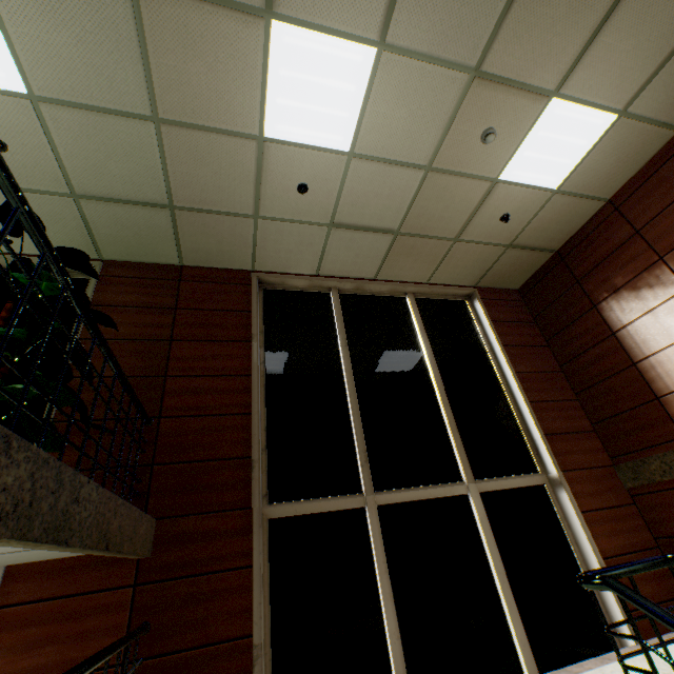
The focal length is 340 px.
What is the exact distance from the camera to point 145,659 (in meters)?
2.68

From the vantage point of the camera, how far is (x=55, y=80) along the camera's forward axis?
2.94m

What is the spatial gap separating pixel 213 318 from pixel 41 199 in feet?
7.36

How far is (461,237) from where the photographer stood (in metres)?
5.18

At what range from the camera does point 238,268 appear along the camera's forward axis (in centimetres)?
509

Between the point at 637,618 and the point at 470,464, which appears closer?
the point at 637,618

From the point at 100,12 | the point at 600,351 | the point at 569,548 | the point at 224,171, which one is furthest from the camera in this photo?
the point at 600,351

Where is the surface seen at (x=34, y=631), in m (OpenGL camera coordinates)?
(-2.35, -2.28, -2.62)

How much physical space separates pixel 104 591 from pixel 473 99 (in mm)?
5783

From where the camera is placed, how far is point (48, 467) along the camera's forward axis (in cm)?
135

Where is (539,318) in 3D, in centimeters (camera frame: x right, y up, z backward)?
(365, 33, -607)

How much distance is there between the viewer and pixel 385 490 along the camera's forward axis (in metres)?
4.02

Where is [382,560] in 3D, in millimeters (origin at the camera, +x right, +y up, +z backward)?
(485, -2367, -3564)

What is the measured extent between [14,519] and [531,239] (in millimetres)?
6409

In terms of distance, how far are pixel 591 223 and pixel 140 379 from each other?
671 centimetres

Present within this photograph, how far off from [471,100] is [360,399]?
145 inches

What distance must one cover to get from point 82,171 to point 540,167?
5.42 meters

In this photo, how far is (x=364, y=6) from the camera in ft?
9.24

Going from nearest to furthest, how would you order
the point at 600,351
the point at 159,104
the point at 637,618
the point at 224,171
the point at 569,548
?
1. the point at 637,618
2. the point at 159,104
3. the point at 224,171
4. the point at 569,548
5. the point at 600,351

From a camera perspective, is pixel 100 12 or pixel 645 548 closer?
pixel 100 12

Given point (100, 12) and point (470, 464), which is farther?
point (470, 464)

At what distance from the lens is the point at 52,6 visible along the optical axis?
2574 millimetres

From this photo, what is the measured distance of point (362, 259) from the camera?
5.29 meters
